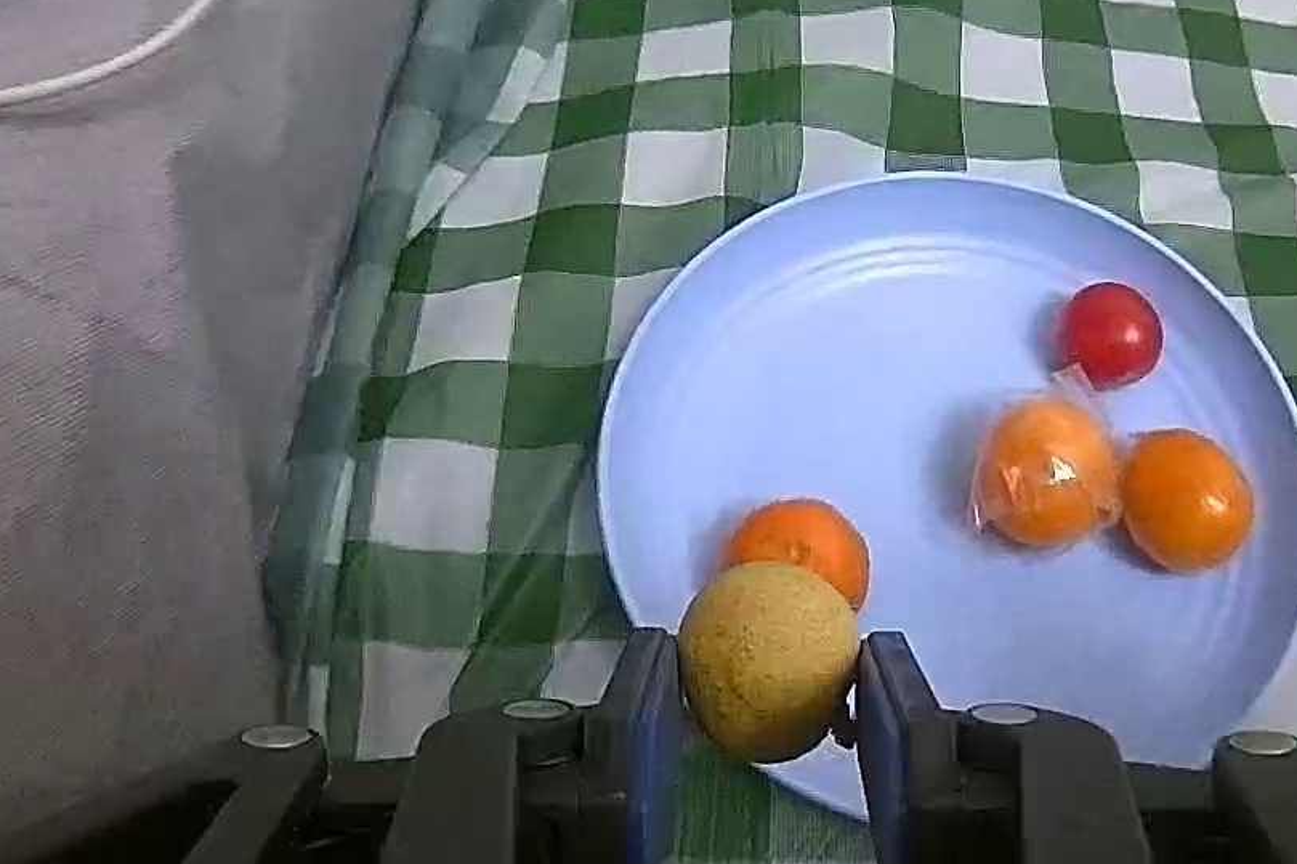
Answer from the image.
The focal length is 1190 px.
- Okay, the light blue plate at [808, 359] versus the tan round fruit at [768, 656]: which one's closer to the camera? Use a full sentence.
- Between the tan round fruit at [768, 656] and the light blue plate at [808, 359], the nearer to the camera turns out to be the tan round fruit.
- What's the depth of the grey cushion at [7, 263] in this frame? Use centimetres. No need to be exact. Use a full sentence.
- The range from the camera to the grey cushion at [7, 263] is 21 centimetres.
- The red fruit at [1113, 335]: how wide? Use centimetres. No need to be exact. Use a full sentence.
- The width of the red fruit at [1113, 335] is 3 centimetres.
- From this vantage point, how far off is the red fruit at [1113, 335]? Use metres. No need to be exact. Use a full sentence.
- The distance between the lens and the red fruit at [1113, 335] is 0.34 metres.
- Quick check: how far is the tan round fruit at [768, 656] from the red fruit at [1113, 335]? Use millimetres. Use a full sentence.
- The straight-line distance between the tan round fruit at [768, 656] and the red fruit at [1113, 335] is 228 millimetres.
